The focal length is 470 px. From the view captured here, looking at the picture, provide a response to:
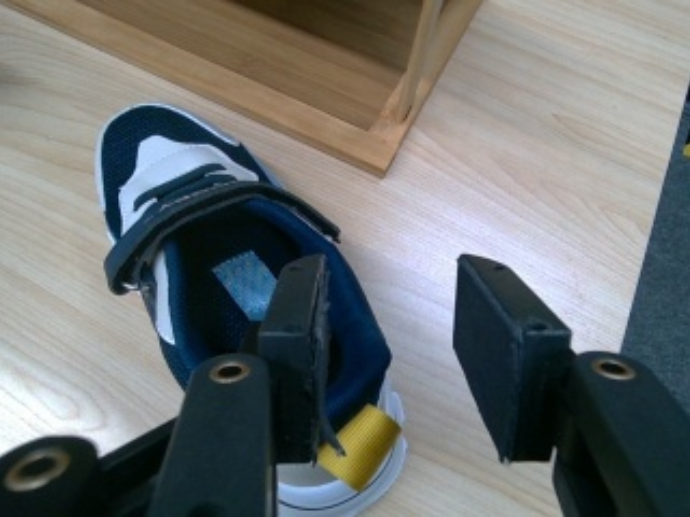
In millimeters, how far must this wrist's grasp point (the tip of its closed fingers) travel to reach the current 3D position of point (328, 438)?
40

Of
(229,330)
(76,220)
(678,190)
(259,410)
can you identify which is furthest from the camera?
(678,190)

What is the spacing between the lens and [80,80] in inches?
11.75

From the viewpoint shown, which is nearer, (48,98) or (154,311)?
(154,311)

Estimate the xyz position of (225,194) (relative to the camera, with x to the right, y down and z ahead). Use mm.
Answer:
(-42, -22, 166)

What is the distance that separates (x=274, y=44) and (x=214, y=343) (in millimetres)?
222

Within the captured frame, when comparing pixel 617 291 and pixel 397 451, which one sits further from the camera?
pixel 617 291

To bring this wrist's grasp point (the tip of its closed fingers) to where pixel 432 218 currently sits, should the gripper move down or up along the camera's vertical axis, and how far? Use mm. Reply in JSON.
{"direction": "up", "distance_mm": 30}

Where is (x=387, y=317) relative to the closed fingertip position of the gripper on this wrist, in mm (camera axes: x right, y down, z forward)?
(12, 25, 138)

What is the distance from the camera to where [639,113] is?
1.033ft

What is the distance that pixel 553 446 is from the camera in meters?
0.076

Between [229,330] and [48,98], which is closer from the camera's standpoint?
[229,330]

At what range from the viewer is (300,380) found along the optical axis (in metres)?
0.075

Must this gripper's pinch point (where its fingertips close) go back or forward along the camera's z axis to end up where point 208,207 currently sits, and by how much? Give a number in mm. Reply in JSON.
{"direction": "forward", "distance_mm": 52}

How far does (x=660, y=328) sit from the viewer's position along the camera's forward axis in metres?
0.917

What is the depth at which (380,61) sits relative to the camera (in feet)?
1.027

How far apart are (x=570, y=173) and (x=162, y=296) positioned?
253 mm

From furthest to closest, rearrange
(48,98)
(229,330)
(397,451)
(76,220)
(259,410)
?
(48,98) > (76,220) > (397,451) > (229,330) > (259,410)

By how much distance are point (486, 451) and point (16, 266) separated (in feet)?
0.855

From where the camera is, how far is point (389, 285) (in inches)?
10.14

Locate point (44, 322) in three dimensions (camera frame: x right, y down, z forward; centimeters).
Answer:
(-15.3, 3.2, 23.9)

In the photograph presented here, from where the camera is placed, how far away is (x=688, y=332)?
3.008 ft

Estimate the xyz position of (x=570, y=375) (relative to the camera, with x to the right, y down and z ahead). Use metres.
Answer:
(0.033, 0.017, 0.068)

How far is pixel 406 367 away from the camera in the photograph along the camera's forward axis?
241mm

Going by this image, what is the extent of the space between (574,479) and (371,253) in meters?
0.202

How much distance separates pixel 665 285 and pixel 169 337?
3.521 feet

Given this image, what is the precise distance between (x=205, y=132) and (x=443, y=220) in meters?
0.139
